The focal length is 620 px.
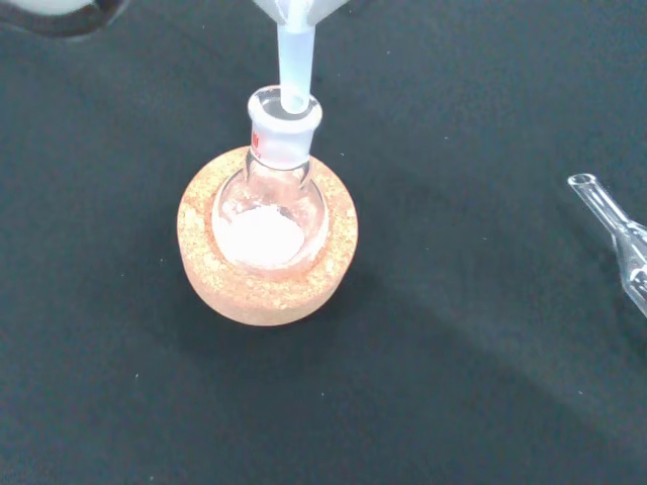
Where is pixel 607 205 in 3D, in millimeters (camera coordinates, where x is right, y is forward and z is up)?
(149, 330, 20)

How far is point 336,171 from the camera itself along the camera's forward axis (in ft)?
1.05

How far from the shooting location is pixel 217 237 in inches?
10.39

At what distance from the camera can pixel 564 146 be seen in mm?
346

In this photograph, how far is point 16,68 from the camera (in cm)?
31.1

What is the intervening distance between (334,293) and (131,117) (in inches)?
5.29

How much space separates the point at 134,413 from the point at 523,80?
27.3 centimetres

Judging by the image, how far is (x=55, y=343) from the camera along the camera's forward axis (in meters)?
0.27

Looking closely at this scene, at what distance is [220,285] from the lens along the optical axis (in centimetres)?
26.0

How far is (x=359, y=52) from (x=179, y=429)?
0.22m

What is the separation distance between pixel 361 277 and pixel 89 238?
5.05 inches

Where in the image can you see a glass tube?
(619, 239)

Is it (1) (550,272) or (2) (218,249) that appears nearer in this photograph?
(2) (218,249)

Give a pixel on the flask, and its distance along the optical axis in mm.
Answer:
(265,230), 256 mm

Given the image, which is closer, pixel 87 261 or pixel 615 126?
pixel 87 261

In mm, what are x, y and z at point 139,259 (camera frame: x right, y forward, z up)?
(-87, 286, -7)

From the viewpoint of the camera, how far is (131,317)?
277mm

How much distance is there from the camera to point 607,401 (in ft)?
0.98

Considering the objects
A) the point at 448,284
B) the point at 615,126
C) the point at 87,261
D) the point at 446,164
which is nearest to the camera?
the point at 87,261
